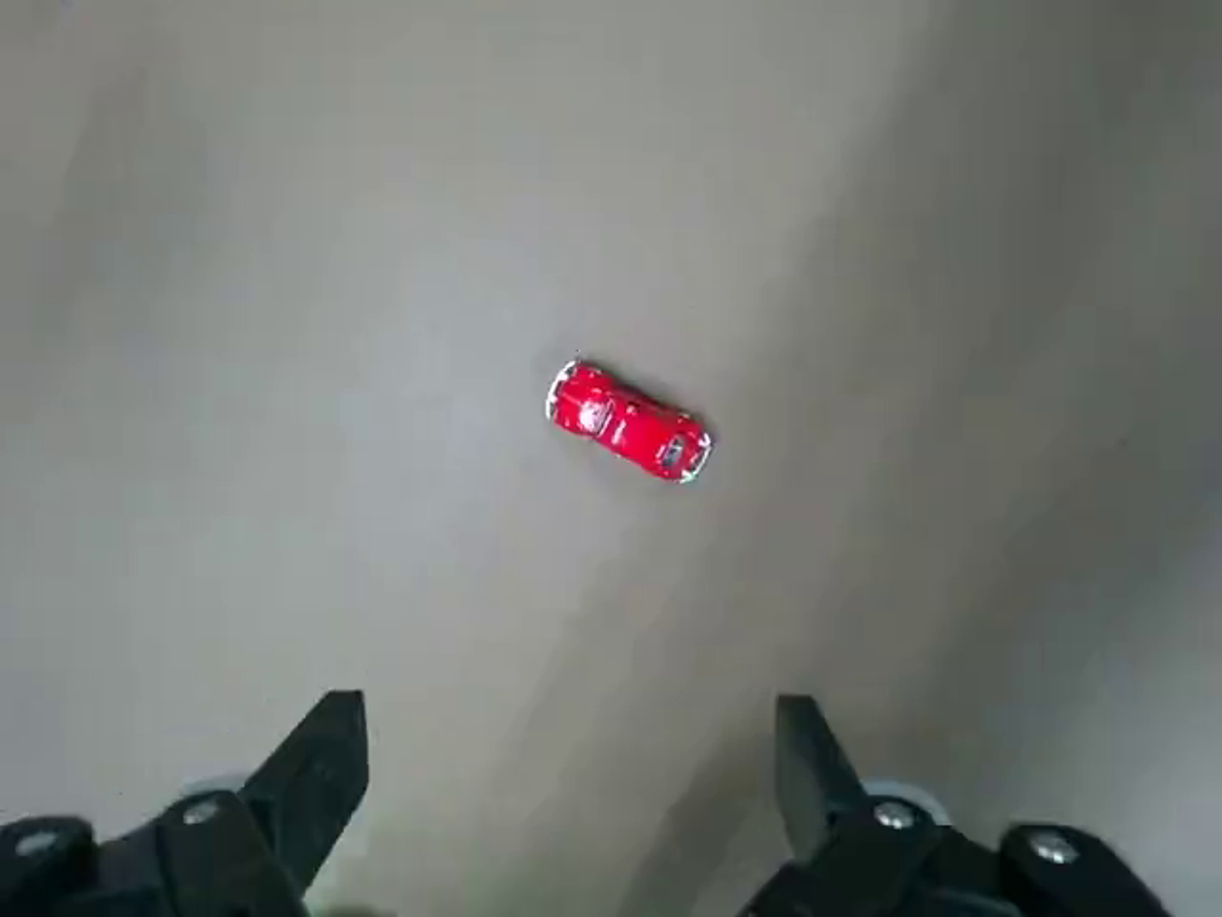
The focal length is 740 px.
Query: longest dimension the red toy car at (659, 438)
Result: 11.9 cm
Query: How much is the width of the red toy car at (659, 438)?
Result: 4.3 cm
